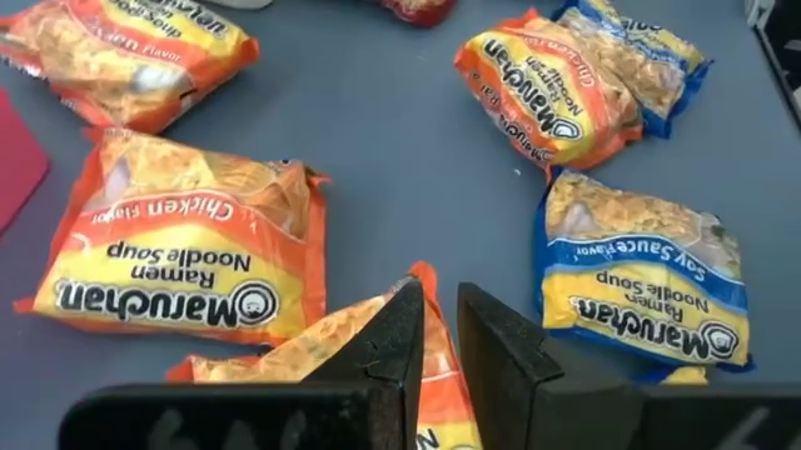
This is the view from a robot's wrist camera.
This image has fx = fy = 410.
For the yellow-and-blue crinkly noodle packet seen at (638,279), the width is 12.4 centimeters.
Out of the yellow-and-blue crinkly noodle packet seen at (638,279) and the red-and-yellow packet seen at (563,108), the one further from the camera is the red-and-yellow packet.
